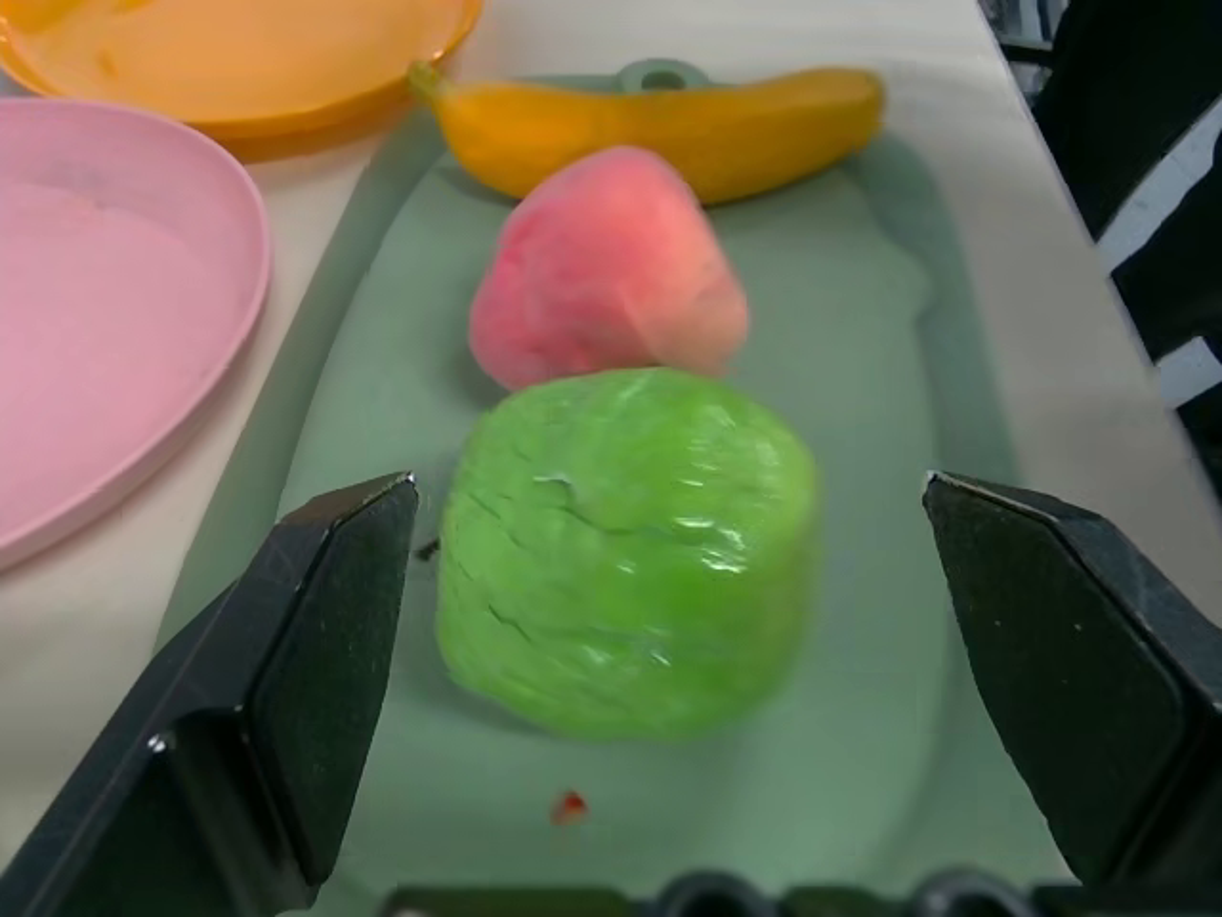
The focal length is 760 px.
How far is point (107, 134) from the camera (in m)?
0.256
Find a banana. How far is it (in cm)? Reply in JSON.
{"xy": [739, 142], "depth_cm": 24.5}
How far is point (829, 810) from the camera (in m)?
0.150
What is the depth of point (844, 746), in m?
0.156
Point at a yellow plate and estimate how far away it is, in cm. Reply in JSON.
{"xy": [134, 62], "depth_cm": 31.0}
